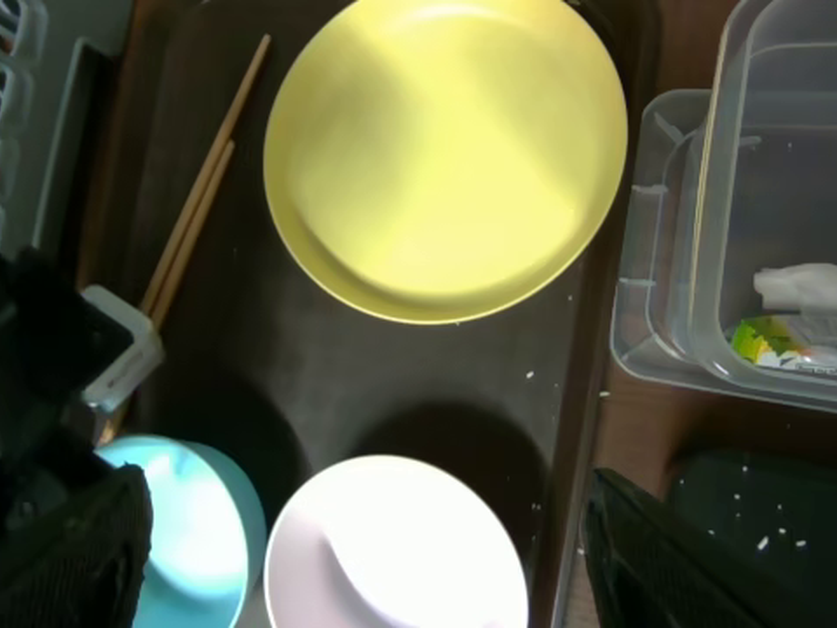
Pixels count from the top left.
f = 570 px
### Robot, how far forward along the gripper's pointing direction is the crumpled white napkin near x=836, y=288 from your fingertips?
145 mm

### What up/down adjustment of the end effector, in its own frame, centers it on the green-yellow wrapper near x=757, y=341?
33 mm down

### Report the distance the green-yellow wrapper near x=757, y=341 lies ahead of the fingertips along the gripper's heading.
130 mm

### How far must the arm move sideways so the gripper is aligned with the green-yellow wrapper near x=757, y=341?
159 mm to the right

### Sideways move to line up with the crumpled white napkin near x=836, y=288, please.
196 mm to the right

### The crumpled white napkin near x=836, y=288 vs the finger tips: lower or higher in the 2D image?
higher

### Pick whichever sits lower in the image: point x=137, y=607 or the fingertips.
point x=137, y=607

